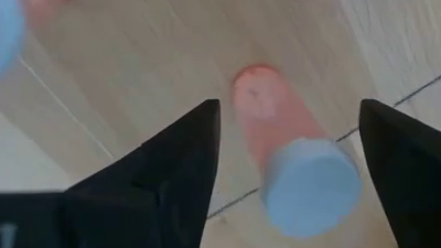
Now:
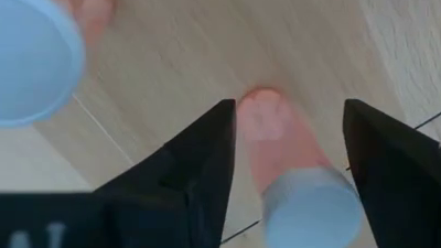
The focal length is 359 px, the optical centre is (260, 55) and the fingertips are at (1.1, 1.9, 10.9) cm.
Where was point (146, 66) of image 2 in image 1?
[112, 46]
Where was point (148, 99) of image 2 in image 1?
[117, 82]
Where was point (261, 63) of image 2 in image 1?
[235, 43]
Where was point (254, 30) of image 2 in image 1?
[226, 7]
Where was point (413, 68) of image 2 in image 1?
[388, 47]
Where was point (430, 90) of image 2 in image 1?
[405, 70]
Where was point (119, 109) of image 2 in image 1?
[86, 92]
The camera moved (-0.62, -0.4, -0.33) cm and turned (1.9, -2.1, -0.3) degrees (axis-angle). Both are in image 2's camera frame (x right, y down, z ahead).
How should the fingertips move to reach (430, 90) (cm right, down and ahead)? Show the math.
Match in image 1: (405, 70)
Lens distortion: small
Without the rotation = (405, 70) rotated by (-1.9, 2.1, 0.3) degrees = (421, 83)
Disparity in x = 421 − 430 = -9 px, too small to triangulate
Depth ≈ 16.1 cm
Right of the camera = (x − centre x) × depth / focal length = (430 − 260) × 16.1 / 359 = 7.6 cm
Down from the camera = (y − centre y) × depth / focal length = (90 − 55) × 16.1 / 359 = 1.6 cm
From the fingertips = (right, down, depth) − fingertips = (7.6, 1.6, 16.1) − (1.1, 1.9, 10.9) = (6.5, -0.3, 5.2) cm
Between the fingers? no
